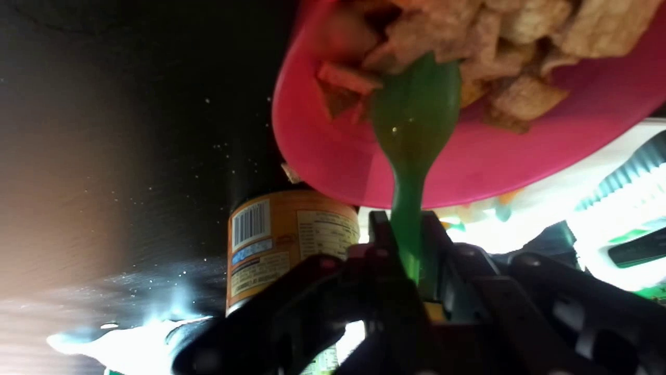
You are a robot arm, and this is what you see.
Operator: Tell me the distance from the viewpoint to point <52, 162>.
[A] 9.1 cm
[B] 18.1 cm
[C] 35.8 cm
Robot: B
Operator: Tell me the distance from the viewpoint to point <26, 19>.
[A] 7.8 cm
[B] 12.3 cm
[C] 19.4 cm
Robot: B
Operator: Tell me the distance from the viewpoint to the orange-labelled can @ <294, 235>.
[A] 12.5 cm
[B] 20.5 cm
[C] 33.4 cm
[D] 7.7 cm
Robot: B
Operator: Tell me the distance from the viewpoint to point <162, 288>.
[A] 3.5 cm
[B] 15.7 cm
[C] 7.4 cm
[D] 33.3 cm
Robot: D
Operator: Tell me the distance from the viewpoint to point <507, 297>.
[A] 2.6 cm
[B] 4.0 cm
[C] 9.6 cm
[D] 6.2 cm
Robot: C
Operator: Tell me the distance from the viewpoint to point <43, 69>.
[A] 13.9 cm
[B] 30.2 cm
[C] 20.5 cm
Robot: A
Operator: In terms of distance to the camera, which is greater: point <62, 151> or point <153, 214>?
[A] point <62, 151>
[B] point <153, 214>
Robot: B
